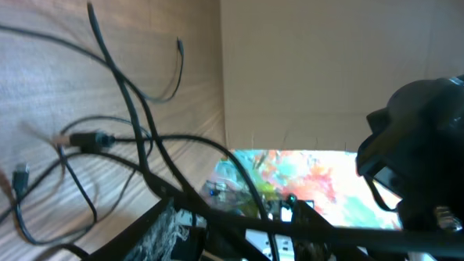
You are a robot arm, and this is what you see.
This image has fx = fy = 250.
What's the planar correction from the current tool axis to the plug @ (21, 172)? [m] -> Shift 0.19m left and 0.07m down.
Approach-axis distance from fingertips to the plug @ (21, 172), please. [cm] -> 11cm forward.
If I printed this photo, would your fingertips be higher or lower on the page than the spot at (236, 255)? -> The fingertips are higher in the photo.
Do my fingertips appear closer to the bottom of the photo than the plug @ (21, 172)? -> Yes.
